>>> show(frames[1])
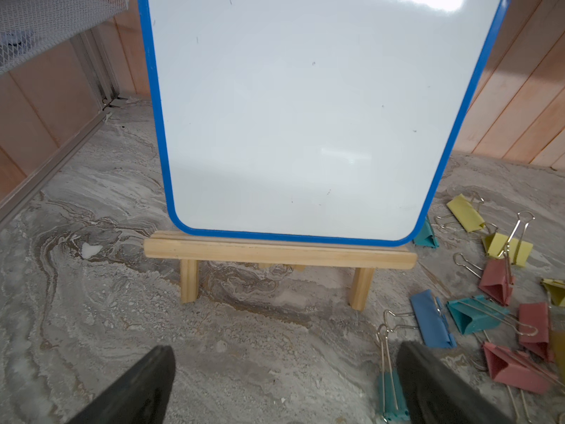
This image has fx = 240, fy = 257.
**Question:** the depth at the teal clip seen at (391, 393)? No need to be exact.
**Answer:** Close to 8 inches.

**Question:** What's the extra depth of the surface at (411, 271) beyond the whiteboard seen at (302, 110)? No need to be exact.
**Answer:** 5 inches, approximately.

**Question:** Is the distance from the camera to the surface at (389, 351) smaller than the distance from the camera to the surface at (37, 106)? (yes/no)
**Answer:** yes

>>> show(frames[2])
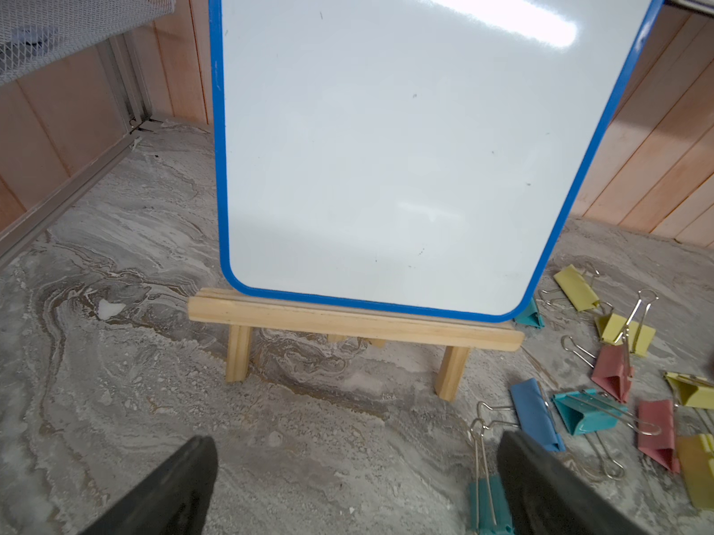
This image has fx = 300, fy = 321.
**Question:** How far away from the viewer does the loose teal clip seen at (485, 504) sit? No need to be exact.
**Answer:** Its depth is about 8 inches.

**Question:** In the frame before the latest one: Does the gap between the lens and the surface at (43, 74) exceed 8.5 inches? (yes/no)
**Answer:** yes

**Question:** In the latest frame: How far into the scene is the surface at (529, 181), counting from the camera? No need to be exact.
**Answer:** I'd say 7 inches.

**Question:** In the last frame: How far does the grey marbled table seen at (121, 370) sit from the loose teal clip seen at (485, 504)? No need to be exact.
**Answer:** Close to 11 inches.

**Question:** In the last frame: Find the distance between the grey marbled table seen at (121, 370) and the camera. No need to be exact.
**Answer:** Estimated at 9 inches.

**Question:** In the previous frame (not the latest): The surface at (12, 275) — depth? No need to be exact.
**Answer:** The surface at (12, 275) sits about 9 inches away.

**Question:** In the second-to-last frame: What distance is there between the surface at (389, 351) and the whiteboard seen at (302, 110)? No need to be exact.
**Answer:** That's roughly 9 inches.

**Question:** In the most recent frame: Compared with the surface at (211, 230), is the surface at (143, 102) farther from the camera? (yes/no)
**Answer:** yes

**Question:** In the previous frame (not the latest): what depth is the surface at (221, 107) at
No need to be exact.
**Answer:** Close to 6 inches.

